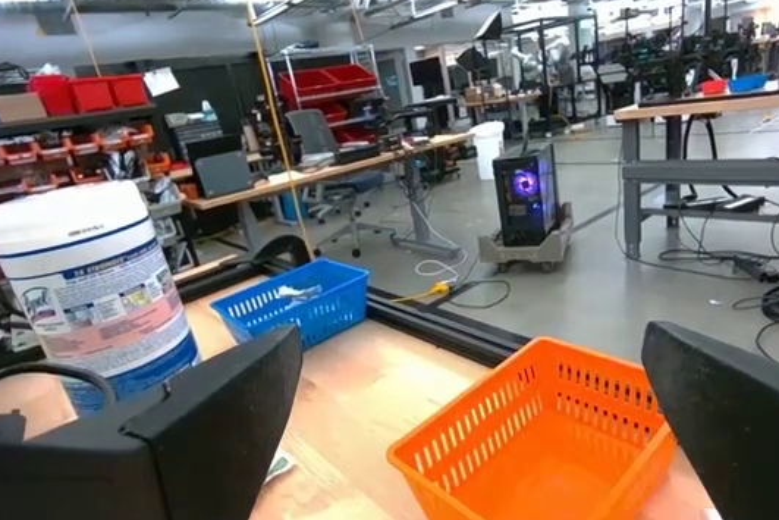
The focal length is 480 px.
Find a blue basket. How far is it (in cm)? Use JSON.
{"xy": [254, 310], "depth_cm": 53.4}
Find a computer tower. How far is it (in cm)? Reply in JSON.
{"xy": [525, 169], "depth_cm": 237.5}
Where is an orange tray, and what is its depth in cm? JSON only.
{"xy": [547, 447], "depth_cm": 32.2}
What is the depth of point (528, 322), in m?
2.027
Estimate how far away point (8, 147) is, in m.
1.726
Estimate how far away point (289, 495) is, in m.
0.319
